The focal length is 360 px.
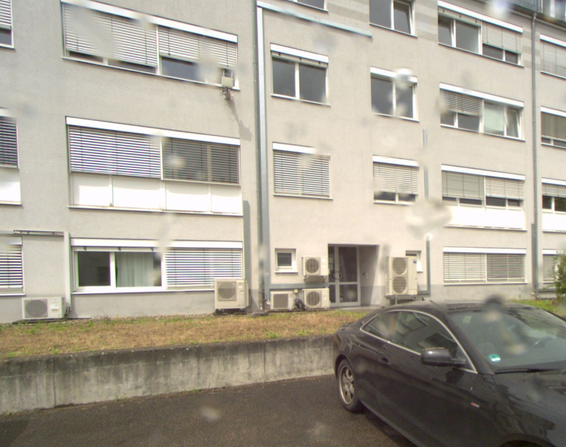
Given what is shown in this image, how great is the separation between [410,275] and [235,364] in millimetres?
8007

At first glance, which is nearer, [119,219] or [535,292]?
[119,219]

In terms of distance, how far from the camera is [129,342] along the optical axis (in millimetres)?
6952

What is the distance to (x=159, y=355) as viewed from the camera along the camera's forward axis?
5.58 m

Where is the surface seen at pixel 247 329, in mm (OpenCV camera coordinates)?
(-775, 2382, 8161)

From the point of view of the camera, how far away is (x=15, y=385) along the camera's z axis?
4.81 m

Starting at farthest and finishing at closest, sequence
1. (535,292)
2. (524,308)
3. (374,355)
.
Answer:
1. (535,292)
2. (524,308)
3. (374,355)

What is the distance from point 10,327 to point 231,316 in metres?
5.11

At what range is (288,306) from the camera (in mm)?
10755

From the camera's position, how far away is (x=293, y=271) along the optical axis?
11551 mm

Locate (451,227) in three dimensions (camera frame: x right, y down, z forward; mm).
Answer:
(6418, 68, 13167)

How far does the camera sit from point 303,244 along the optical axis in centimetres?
1160

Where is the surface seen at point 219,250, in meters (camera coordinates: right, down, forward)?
(-1.76, 0.82, 11.05)

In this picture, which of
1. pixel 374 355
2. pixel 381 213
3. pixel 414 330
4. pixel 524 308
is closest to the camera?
pixel 414 330

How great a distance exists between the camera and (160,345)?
21.2 feet

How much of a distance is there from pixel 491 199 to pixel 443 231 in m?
2.72

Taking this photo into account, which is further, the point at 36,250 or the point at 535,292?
the point at 535,292

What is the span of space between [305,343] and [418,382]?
3807mm

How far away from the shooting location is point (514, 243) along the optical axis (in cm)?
1356

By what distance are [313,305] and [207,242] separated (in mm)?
3564

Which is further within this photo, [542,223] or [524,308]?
[542,223]

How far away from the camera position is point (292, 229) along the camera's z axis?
11614 millimetres

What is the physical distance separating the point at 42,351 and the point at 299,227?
23.5 feet
